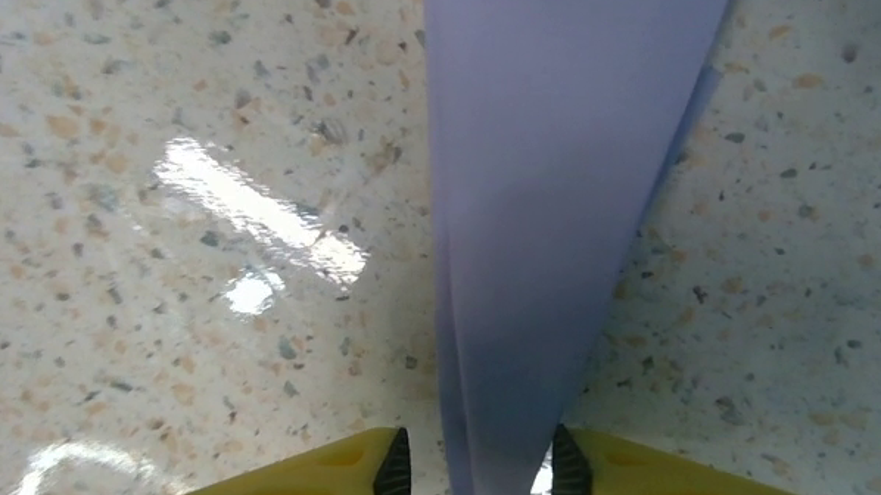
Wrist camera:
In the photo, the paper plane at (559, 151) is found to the right of the gripper.
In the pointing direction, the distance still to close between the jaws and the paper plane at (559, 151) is 18 millimeters.
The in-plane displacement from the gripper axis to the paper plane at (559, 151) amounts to 12 millimeters to the right and 46 millimeters up.
